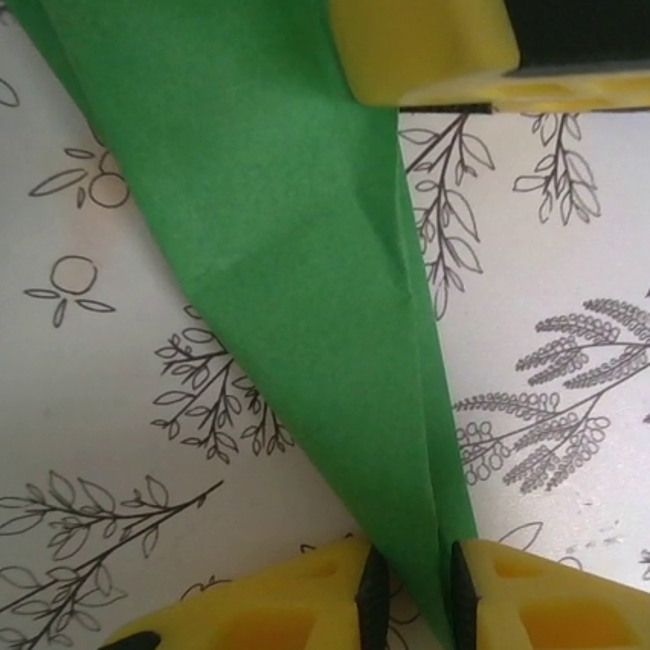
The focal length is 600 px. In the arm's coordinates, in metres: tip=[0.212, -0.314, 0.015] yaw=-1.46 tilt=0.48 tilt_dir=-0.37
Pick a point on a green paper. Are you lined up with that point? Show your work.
Green paper: pixel (269, 182)
Where the gripper would land: (419, 564)
Error right in the image ~ -0.022 m
Error up in the image ~ 0.058 m
Image right, in the arm's axes = (cos(yaw), sin(yaw)) = (cos(-1.46), sin(-1.46)) = (0.111, -0.994)
Image up, in the arm's axes = (-sin(yaw), cos(yaw)) = (0.994, 0.111)
Move = error right * image right + error up * image up = -0.022 * (0.111, -0.994) + 0.058 * (0.994, 0.111) = (0.055, 0.028) m
Target = tip + move = (0.212, -0.314) + (0.055, 0.028) = (0.267, -0.286) m
Distance to move = sqrt(0.055**2 + 0.028**2) = 0.062 m
Lined up (within 0.02 m)? 0.062 >= 0.02, so no
